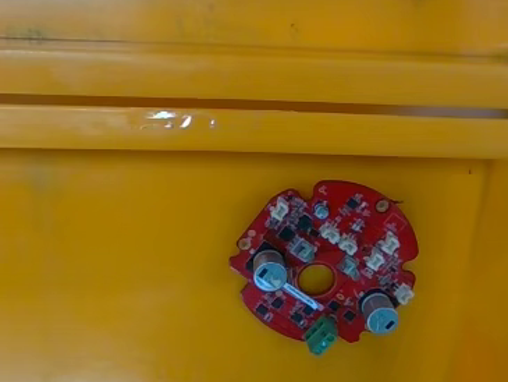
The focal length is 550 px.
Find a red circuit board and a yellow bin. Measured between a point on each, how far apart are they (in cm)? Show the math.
Red circuit board: at (373, 222), depth: about 26.7 cm
Yellow bin: at (99, 73), depth: about 19.2 cm
Difference in the image plane: about 12.6 cm
Depth difference = 26.7 - 19.2 = 7.5 cm
Straight-line distance = sqrt(difference in the image plane^2 + depth difference^2) = sqrt(12.6^2 + 7.5^2) = 14.7 cm
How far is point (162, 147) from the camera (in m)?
0.198
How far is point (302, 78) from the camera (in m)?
0.195
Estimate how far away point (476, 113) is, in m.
0.207
